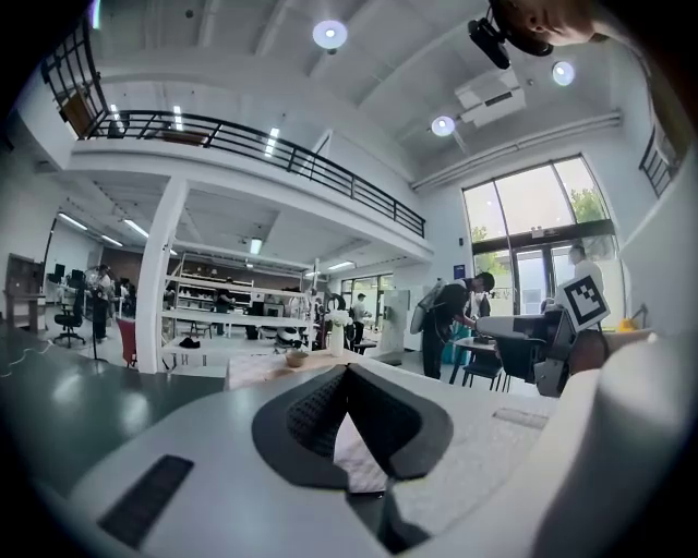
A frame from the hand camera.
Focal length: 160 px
hey which is further back, the point at [386, 209] or the point at [278, 316] point at [386, 209]
Does the camera see the point at [272, 330] from a shorter distance than the point at [498, 242]? Write 1 for yes and 0 for no. 1
Which of these is closer to the viewer: the point at [383, 274] or the point at [410, 277]? point at [410, 277]
Along the viewing direction, how far away is the point at [371, 300] (cm)? Digits only. 570
From the point at [383, 274], how far is the point at [498, 242] (cm)? Digits only. 344
